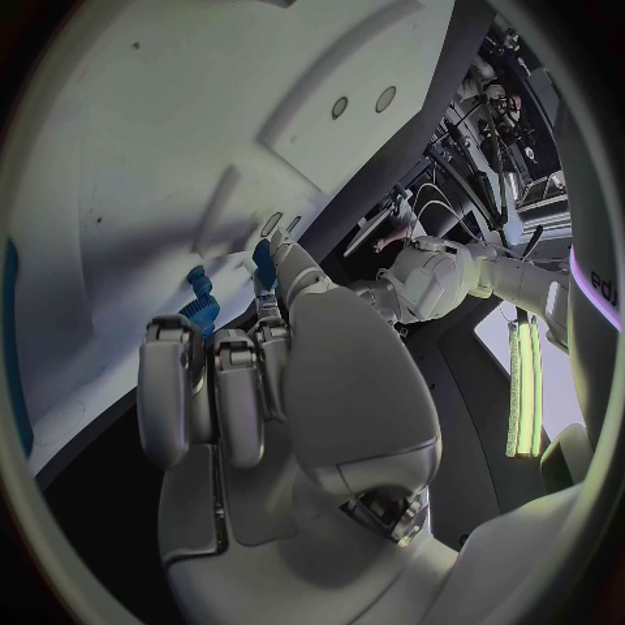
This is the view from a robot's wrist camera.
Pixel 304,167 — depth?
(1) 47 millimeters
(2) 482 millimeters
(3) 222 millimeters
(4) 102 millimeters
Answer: (4)
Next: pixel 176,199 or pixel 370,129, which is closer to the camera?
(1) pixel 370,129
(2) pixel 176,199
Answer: (2)
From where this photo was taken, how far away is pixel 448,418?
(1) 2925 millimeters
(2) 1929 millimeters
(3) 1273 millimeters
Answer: (3)
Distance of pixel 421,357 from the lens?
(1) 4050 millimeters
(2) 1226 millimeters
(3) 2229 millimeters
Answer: (3)
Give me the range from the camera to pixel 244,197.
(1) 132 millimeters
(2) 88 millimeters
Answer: (2)
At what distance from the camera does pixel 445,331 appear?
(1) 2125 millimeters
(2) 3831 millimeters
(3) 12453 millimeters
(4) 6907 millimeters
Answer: (1)
